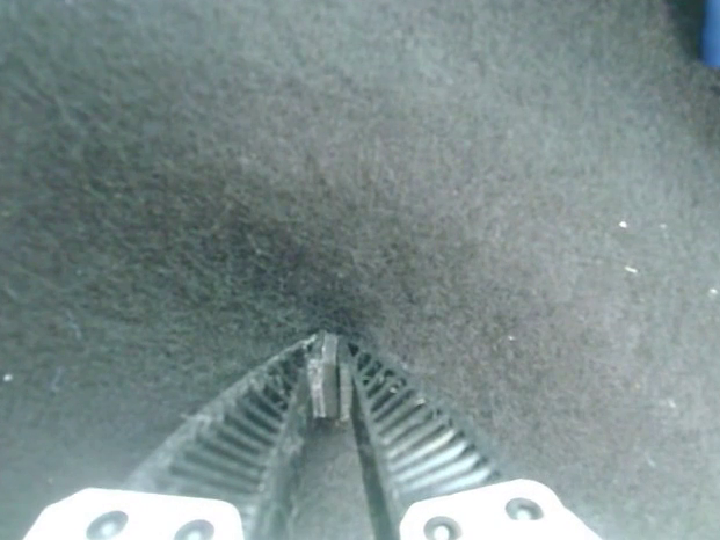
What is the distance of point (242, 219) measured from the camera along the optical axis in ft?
0.46

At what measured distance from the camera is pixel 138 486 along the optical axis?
0.09 meters

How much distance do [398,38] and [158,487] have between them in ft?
0.38

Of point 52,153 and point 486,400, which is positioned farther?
point 486,400

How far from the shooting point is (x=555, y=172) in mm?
159

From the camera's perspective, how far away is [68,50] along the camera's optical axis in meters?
0.12

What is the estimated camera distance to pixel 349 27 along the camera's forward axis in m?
0.13

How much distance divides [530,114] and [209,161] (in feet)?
0.30

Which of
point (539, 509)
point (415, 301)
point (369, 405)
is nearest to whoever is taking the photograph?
point (539, 509)

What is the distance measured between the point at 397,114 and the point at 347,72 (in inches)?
0.70

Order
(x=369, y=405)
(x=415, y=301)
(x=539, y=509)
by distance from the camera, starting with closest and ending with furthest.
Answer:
(x=539, y=509)
(x=369, y=405)
(x=415, y=301)

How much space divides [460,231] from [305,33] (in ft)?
0.23

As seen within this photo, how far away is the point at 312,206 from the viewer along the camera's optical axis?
146mm

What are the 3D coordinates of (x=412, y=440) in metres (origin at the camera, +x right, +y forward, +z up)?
(0.010, 0.095, -0.031)

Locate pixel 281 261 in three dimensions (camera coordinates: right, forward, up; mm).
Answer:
(-22, 146, 2)

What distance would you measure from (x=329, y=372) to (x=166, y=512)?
5.6 centimetres

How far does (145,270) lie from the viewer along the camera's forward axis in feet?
0.44

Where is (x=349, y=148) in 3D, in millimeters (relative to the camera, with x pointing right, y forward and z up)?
(-3, 147, 34)

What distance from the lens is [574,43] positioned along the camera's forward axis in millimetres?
147

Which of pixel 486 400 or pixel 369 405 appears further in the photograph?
pixel 486 400

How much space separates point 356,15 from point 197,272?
78 mm

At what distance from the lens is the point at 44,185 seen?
0.12 metres
